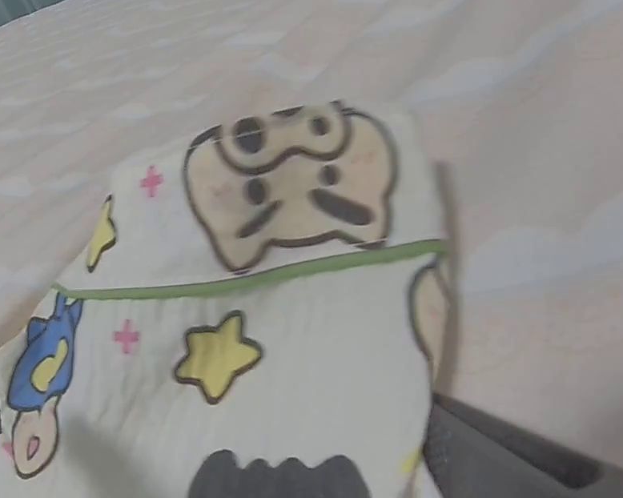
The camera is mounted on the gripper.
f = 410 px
estimated 3D distance, the spot at pixel (416, 303) to the spot at pixel (279, 451):
1.8 inches
straight-line distance the spot at pixel (495, 104) to the spot at pixel (148, 58):
12.5 inches
depth at the spot at pixel (148, 58):
13.2 inches
the spot at pixel (44, 13) distance from viewpoint:
32.6 inches
the spot at pixel (12, 283) camera range:
6.1 inches
z offset the spot at pixel (23, 122) from the spot at pixel (416, 303):
7.9 inches
